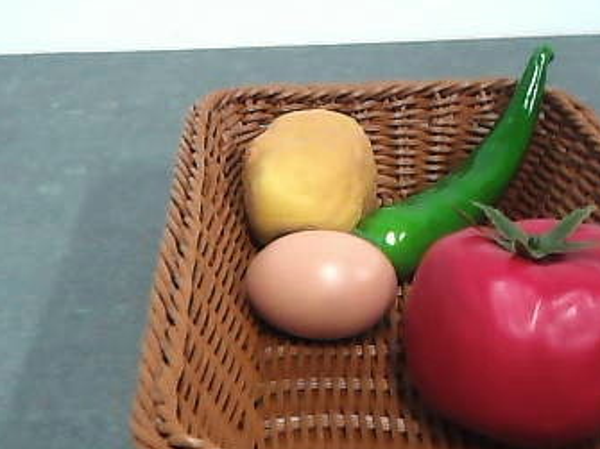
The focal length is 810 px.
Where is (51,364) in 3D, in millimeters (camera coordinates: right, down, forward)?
(-103, 58, 328)

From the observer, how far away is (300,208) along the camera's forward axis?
349mm

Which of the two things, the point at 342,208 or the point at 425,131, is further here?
the point at 425,131

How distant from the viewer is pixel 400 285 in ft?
1.199

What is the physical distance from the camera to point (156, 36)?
0.714 metres

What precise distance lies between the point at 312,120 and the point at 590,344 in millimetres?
184

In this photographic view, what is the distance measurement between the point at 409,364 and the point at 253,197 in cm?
11.4

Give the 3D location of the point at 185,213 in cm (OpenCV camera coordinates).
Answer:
(-4.5, -0.4, 31.8)

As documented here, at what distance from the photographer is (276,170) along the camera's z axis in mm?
354

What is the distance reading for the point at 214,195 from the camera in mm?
349

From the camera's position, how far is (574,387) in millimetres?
241

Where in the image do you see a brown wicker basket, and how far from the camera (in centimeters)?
[206, 405], 25.0 centimeters

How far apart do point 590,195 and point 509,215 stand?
2.61 inches

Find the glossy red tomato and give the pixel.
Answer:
(531, 328)

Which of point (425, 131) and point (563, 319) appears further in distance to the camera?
point (425, 131)

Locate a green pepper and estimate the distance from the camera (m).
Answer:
(464,186), 0.387 m

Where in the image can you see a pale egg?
(321, 283)

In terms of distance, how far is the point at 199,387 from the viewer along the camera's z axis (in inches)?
9.78

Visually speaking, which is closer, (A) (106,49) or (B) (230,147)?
(B) (230,147)

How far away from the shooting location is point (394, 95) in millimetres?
441

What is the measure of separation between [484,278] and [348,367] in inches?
3.28
